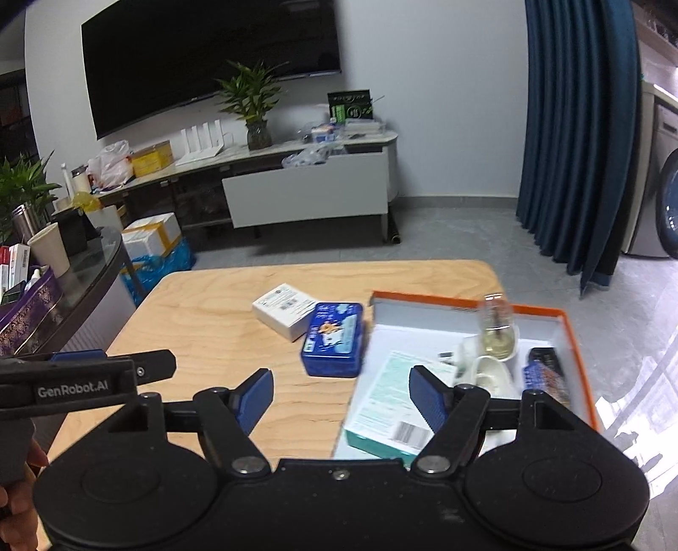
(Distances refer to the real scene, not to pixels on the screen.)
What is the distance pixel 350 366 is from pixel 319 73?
1.34 meters

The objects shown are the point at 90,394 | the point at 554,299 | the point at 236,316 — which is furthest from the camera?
the point at 554,299

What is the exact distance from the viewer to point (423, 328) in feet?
1.20

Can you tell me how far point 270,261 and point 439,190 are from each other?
0.95 metres

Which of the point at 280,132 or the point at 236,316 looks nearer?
the point at 236,316

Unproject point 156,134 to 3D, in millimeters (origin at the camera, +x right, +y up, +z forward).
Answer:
(-990, 874, 1314)

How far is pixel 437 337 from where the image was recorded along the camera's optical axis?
354mm

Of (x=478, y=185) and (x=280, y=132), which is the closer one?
(x=280, y=132)

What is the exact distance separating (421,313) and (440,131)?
53.12 inches

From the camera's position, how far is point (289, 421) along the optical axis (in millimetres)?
287

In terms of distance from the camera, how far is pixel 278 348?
0.37 m

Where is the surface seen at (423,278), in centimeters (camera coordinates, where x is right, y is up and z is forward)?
(12.3, 2.8, 45.6)

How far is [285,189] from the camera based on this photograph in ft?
3.58

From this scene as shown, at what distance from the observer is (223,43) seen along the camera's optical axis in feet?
3.30

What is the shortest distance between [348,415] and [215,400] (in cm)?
22.1

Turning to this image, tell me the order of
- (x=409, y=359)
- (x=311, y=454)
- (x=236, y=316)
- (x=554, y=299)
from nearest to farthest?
1. (x=311, y=454)
2. (x=409, y=359)
3. (x=236, y=316)
4. (x=554, y=299)

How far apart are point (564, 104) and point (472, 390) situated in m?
1.35

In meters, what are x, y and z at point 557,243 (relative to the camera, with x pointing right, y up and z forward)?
(0.932, 0.234, 1.115)

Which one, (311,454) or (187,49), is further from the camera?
(187,49)

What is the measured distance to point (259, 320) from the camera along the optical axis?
0.41 m

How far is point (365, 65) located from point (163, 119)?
3.451 feet

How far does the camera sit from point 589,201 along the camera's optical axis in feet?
2.76

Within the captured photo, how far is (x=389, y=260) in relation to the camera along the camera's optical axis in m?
1.24
